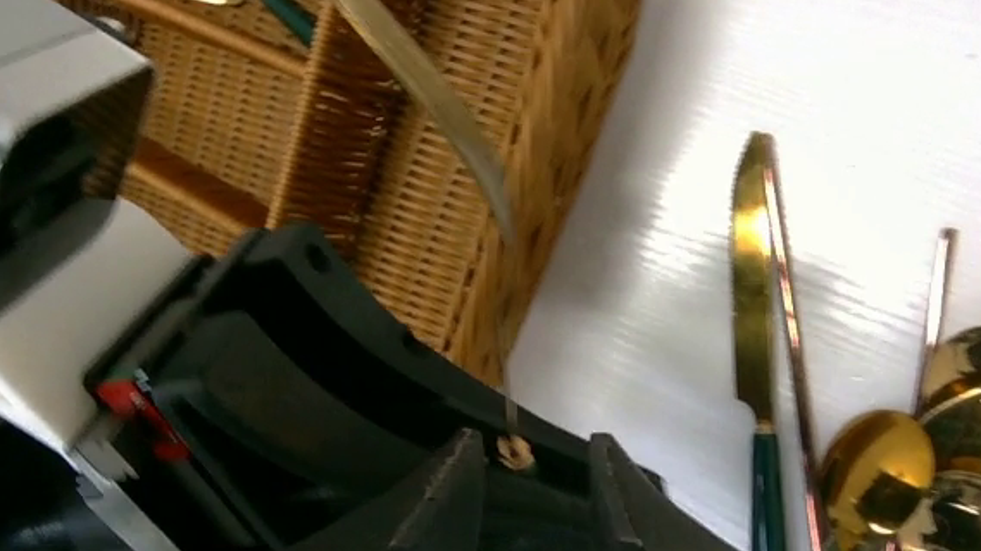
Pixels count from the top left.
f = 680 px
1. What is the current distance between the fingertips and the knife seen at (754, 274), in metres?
Estimated at 0.150 metres.
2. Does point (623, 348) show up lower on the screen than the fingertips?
No.
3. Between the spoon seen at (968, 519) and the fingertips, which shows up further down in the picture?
In the picture, the spoon seen at (968, 519) appears further down.
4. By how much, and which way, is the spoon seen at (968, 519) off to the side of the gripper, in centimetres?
13.3 centimetres right.
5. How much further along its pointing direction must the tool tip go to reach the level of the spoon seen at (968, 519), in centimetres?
1.6 centimetres ahead.
